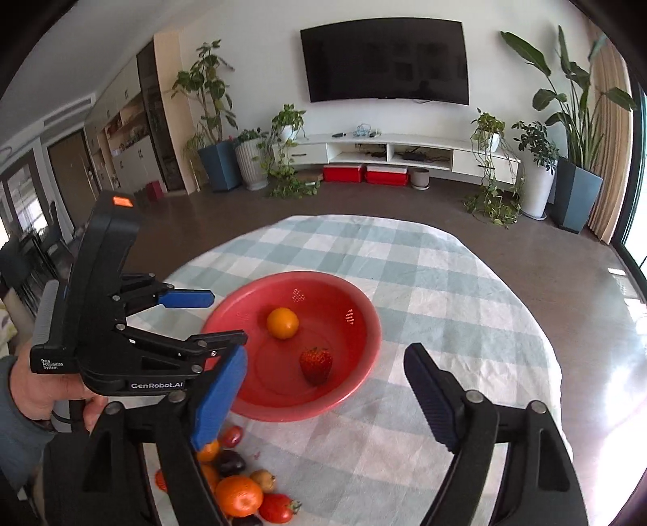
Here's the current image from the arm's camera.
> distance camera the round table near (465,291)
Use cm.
The round table near (465,291) sits about 33.1 cm away.
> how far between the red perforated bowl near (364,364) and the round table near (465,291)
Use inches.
8.8 in or so.
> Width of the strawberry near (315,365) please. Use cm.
It measures about 3.4 cm.
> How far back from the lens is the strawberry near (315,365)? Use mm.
I'd say 244 mm.
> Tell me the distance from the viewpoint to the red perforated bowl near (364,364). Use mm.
Estimated at 209 mm.
